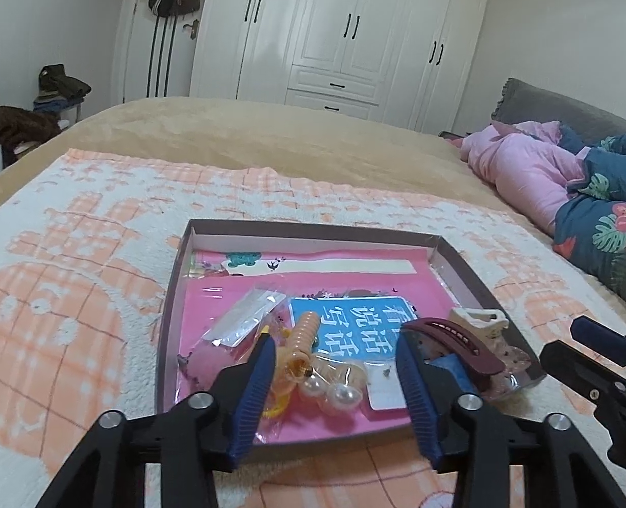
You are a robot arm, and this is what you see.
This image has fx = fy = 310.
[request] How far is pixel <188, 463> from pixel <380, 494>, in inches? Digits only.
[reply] 6
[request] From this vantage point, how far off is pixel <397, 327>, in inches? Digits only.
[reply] 11
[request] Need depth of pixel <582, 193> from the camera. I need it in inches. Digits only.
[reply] 23
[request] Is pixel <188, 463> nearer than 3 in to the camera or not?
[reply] yes
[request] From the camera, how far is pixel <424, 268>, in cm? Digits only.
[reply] 38
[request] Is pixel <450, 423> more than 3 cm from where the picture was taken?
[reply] yes
